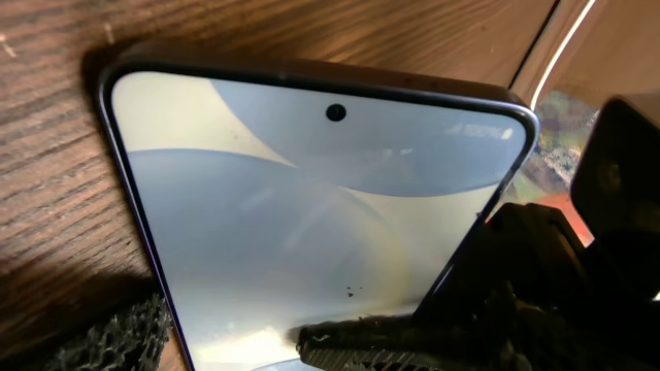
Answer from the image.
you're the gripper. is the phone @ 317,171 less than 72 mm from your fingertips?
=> Yes
